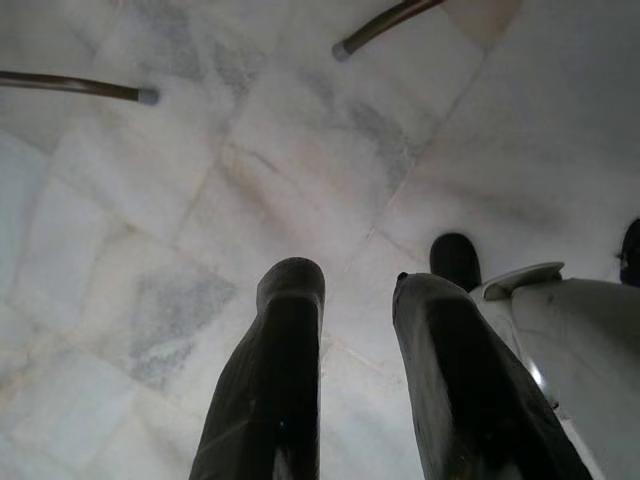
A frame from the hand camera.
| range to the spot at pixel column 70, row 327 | 77.0 centimeters |
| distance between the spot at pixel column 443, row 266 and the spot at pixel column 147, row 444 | 63.5 centimeters |
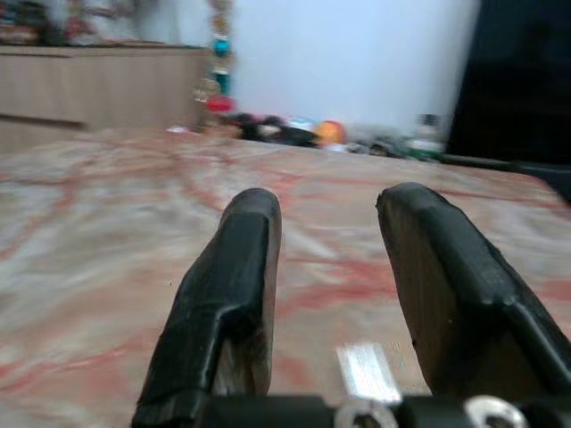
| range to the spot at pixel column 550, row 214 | 47.1 centimeters |
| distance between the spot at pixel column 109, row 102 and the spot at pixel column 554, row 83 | 111.4 centimeters |
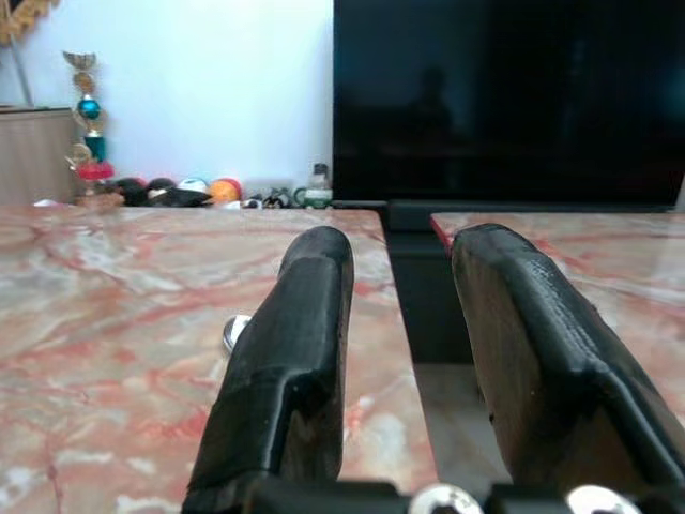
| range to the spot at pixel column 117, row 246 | 65.6 centimeters |
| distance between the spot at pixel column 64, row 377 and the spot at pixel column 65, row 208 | 65.4 centimeters |
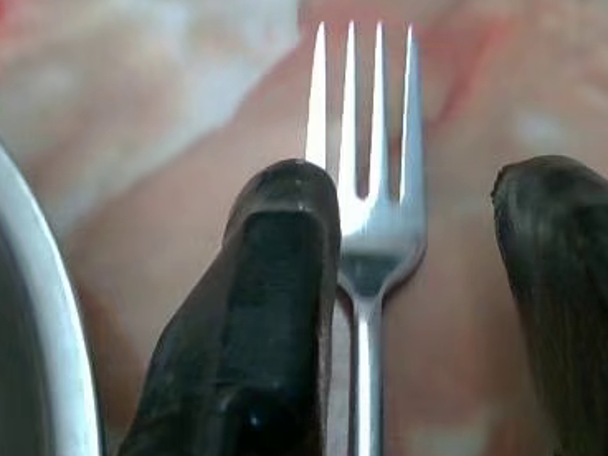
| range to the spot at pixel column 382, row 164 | 13.0 centimeters |
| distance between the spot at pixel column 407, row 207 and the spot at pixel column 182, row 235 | 4.2 centimeters |
